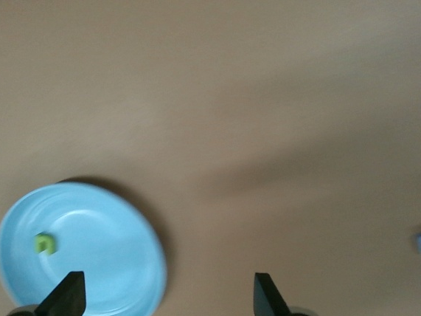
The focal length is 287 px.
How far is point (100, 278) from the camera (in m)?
0.35
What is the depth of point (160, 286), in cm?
32.0
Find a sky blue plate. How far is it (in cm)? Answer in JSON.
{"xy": [107, 283], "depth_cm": 35.0}
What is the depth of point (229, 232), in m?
0.32
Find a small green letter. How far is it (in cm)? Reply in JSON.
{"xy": [43, 242], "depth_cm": 34.3}
